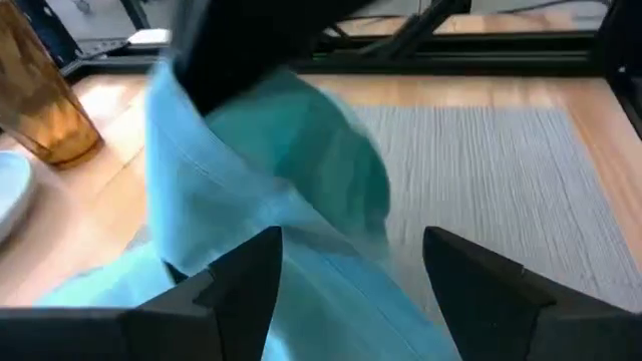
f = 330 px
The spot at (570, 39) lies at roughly 36.4 centimeters from the camera.
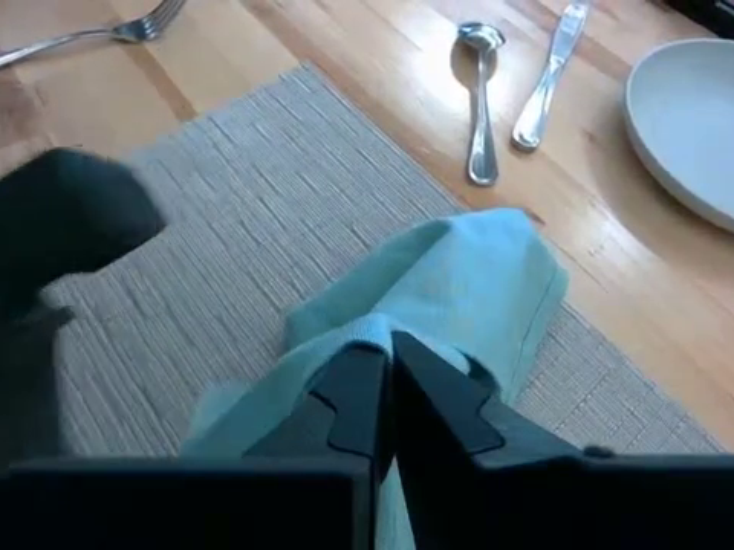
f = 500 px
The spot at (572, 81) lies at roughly 40.5 centimeters from the camera.
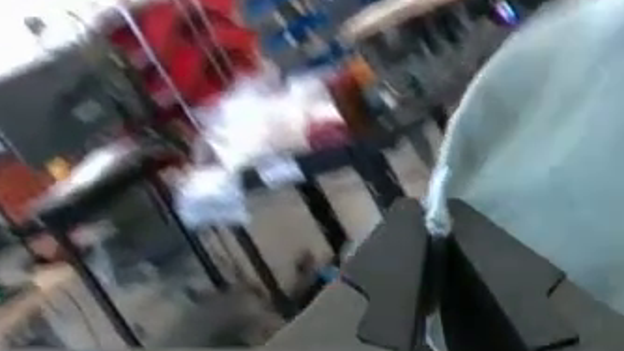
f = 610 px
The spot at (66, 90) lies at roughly 258.4 centimeters from the camera.
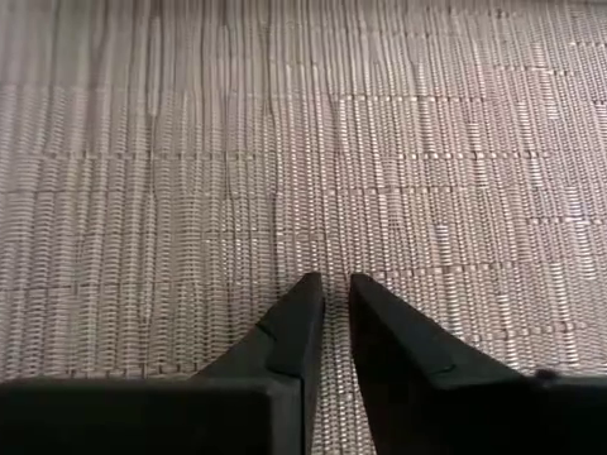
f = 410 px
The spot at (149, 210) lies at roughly 10.0 centimeters from the camera.
